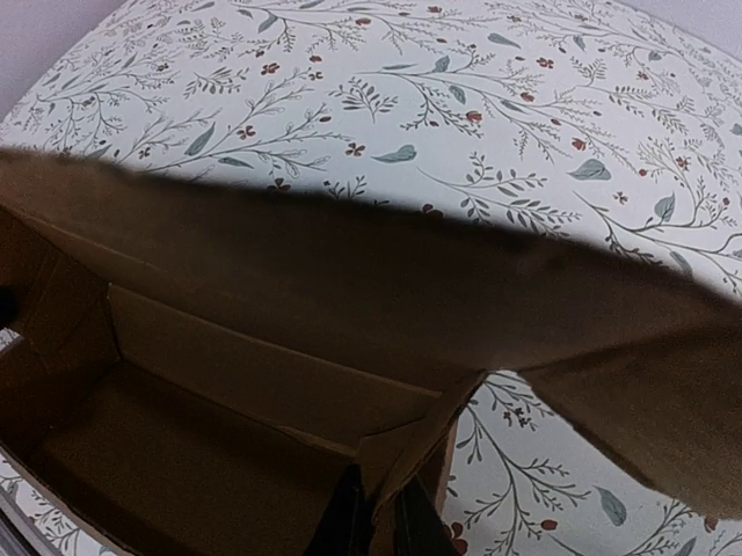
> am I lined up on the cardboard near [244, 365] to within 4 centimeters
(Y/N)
N
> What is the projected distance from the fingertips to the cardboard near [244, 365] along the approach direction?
The remaining forward travel before the fingers are even with the cardboard near [244, 365] is 7.1 centimeters.
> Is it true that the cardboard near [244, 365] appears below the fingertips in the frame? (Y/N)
N.
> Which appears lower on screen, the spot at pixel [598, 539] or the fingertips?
The spot at pixel [598, 539] is lower in the photo.
